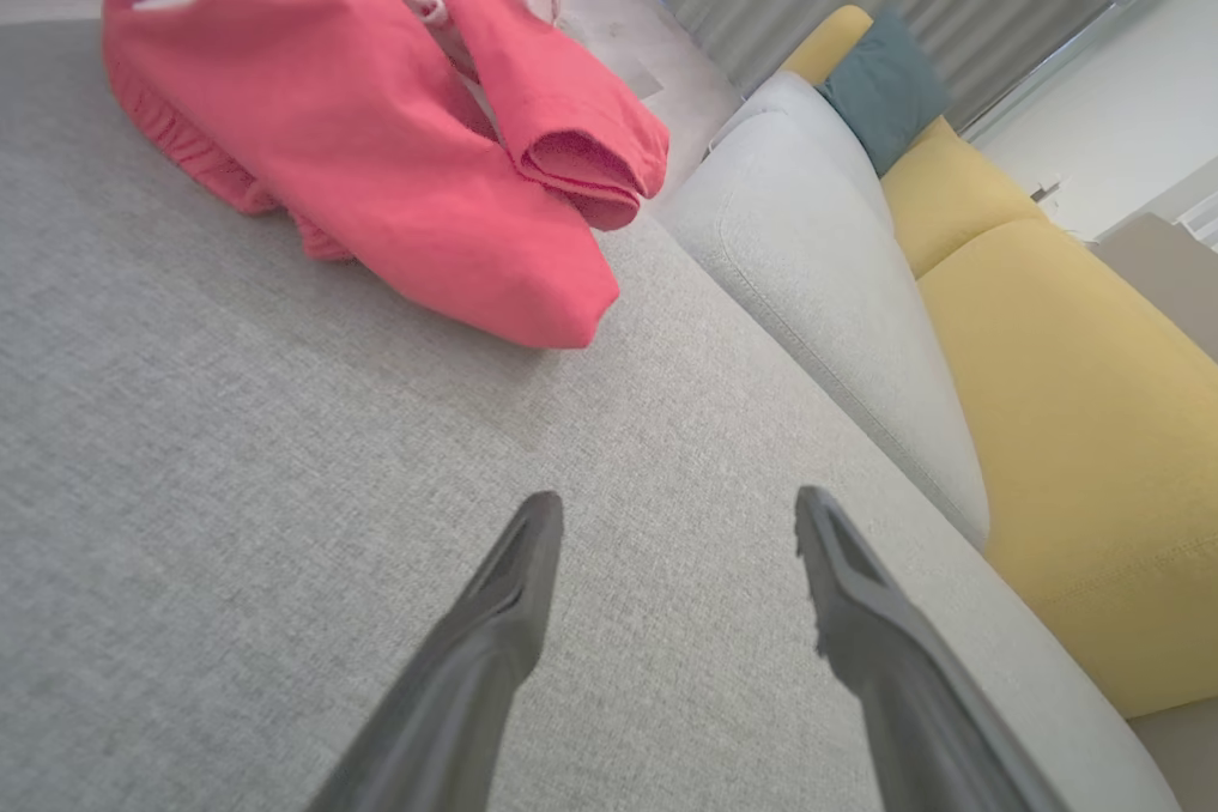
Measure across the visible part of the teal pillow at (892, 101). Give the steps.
Real size ≈ 42.4 cm
Endpoints: (854, 47), (915, 134)
Apparent size = √((915 − 854)² + (134 − 47)²) = 106 px
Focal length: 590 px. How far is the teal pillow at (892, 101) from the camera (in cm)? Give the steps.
Distance from the camera = focal length × real size ÷ apparent size = 590 × 42.4 ÷ 106 = 236.0 cm
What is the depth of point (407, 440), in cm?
17.2
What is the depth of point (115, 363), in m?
0.13
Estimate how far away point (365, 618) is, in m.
0.14
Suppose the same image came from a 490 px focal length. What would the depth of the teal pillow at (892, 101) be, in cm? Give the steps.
Distance from the camera = focal length × real size ÷ apparent size = 490 × 42.4 ÷ 106 = 196.0 cm
